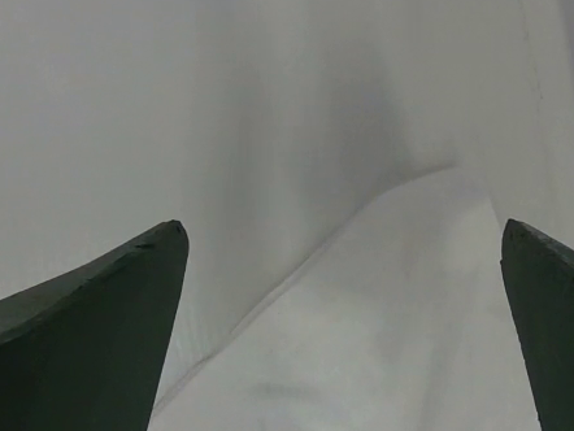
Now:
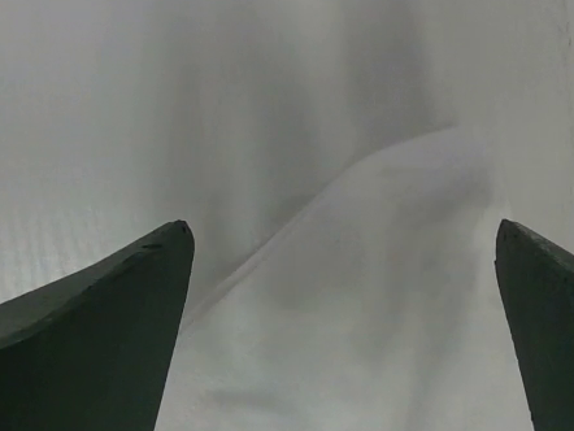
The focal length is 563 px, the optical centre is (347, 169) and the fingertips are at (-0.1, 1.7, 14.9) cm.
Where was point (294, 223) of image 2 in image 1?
[326, 246]
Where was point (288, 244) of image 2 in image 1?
[321, 264]
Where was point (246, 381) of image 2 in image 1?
[289, 376]
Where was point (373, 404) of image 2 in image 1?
[392, 398]
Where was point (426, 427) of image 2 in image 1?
[438, 419]
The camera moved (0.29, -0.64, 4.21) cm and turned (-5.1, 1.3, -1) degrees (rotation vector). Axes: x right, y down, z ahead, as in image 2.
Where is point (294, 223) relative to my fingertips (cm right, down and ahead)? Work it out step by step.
In image 1: (326, 246)
Lens distortion: small
With the camera's turn undone = (326, 246) rotated by (5.1, -1.3, 1) degrees = (313, 195)
Disparity in y = 195 − 223 = -28 px
Pixels from centre = 195 − 169 = 26 px
Depth = (focal length × move down − pixels from centre × move ahead) / disparity = (563 × (-0.64) − 26 × 4.21) / (-28) = (-360.32 − 109.46) / (-28) = -469.78 / (-28) = 16.8 cm
Right of the camera = (x − centre x) × depth / focal length = (294 − 347) × 16.8 / 563 = -1.6 cm
Down from the camera = (y − centre y) × depth / focal length = (223 − 169) × 16.8 / 563 = 1.6 cm
From the fingertips = (right, down, depth) − fingertips = (-1.6, 1.6, 16.8) − (-0.1, 1.7, 14.9) = (-1.5, -0.1, 1.9) cm
Between the fingers? maybe
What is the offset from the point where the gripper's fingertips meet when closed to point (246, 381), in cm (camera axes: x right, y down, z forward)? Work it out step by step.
In image 1: (289, 376)
Lens distortion: small
With the camera's turn undone = (289, 376) rotated by (5.1, -1.3, 1) degrees = (275, 320)
Disparity in y = 320 − 381 = -61 px
Pixels from centre = 320 − 169 = 151 px
Depth = (focal length × move down − pixels from centre × move ahead) / disparity = (563 × (-0.64) − 151 × 4.21) / (-61) = (-360.32 − 635.71) / (-61) = -996.03 / (-61) = 16.3 cm
Right of the camera = (x − centre x) × depth / focal length = (246 − 347) × 16.3 / 563 = -2.9 cm
Down from the camera = (y − centre y) × depth / focal length = (381 − 169) × 16.3 / 563 = 6.1 cm
From the fingertips = (right, down, depth) − fingertips = (-2.9, 6.1, 16.3) − (-0.1, 1.7, 14.9) = (-2.8, 4.4, 1.4) cm
Between the fingers? no
